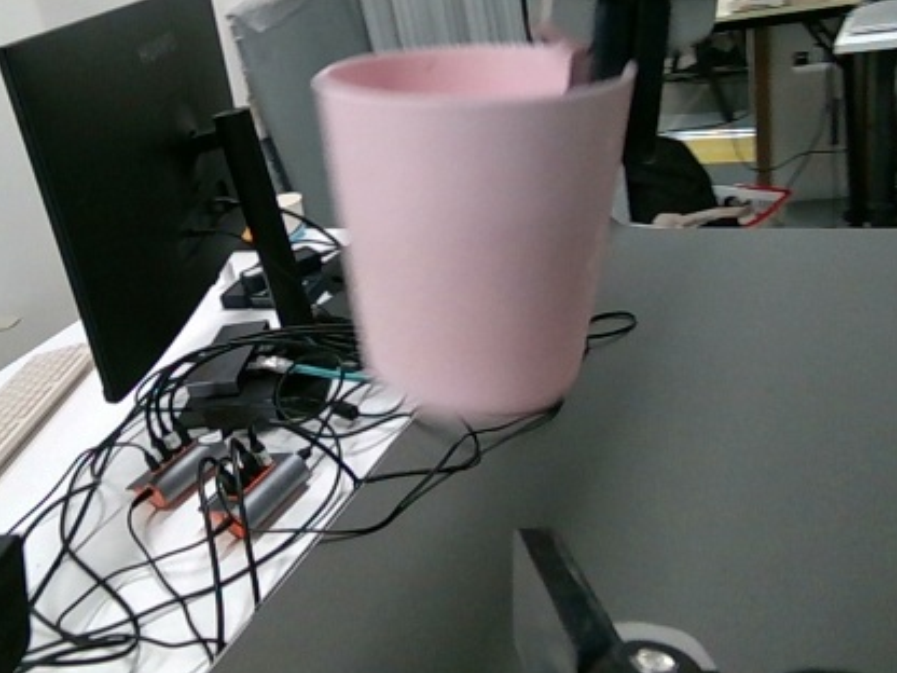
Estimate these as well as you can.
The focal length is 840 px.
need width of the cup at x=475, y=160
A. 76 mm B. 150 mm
A
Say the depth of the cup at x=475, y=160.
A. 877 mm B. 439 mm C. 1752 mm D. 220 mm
D
